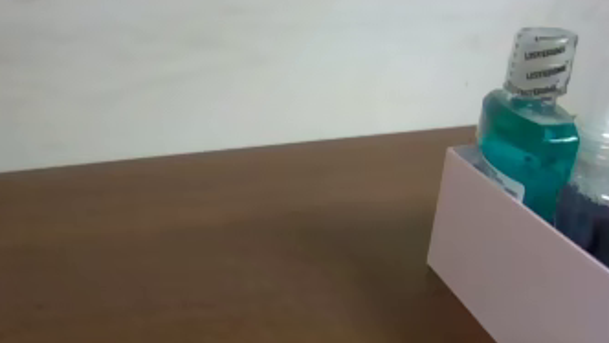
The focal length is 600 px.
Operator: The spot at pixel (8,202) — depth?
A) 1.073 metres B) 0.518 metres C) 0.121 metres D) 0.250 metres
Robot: B
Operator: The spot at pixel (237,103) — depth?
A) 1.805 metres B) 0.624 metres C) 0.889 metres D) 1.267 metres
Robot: B
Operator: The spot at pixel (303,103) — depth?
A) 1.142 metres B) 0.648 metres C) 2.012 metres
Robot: B
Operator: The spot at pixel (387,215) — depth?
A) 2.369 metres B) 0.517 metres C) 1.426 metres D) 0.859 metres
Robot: B
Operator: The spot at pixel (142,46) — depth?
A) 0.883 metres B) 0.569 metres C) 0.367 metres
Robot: B
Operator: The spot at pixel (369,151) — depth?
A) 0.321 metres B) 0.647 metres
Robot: B
